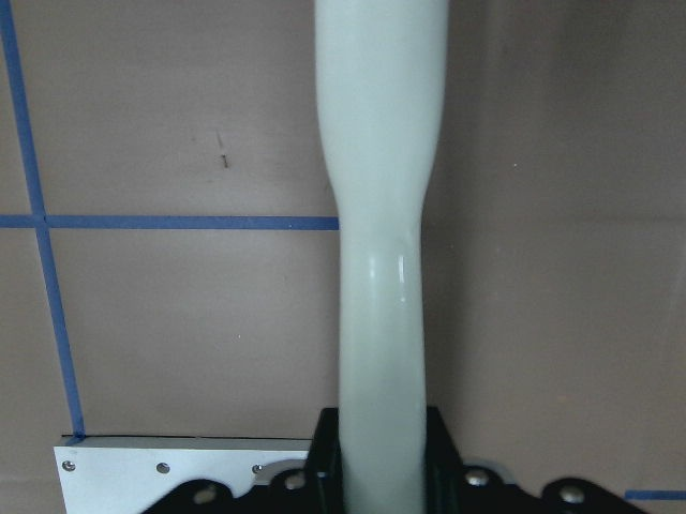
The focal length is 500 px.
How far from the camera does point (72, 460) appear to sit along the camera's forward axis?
0.418m

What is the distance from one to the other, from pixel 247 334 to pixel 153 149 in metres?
0.154

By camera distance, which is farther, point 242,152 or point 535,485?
point 535,485

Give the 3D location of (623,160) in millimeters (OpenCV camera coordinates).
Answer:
(195, -70, 348)

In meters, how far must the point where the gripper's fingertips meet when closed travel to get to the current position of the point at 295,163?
0.234

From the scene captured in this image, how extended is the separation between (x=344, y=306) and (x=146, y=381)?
0.318 m

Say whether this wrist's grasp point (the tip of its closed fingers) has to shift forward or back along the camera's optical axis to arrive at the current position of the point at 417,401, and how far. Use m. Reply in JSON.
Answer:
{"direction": "back", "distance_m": 0.019}

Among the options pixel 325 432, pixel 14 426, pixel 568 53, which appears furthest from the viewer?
pixel 14 426

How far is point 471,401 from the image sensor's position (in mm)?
408

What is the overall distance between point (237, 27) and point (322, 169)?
0.107 m

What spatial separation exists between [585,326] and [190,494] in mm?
357

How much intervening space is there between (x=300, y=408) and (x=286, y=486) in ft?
1.020

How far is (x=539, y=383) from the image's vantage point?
1.320 feet

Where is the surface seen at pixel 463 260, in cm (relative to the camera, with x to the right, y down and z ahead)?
(8.8, 0.1, 37.2)

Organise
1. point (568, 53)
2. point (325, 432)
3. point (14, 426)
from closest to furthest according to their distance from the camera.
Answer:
point (325, 432)
point (568, 53)
point (14, 426)

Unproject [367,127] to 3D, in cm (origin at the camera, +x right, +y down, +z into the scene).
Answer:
(0.6, -3.8, 14.5)

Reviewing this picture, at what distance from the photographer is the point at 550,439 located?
16.47 inches

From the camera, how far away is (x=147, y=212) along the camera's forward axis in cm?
36.4

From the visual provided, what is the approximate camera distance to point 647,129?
0.342 meters

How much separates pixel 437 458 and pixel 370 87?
0.104 m

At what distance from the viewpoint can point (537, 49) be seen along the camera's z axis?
32.8 cm

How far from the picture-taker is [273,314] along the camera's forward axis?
1.269ft

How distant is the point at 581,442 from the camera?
419 millimetres

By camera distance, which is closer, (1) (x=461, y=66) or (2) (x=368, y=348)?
(2) (x=368, y=348)

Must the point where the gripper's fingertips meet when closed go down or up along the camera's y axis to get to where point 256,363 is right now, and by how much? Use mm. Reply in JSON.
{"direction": "down", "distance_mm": 27}

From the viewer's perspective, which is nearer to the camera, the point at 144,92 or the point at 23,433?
the point at 144,92

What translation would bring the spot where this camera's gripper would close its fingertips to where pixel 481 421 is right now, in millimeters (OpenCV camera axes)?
(101, 78, 254)
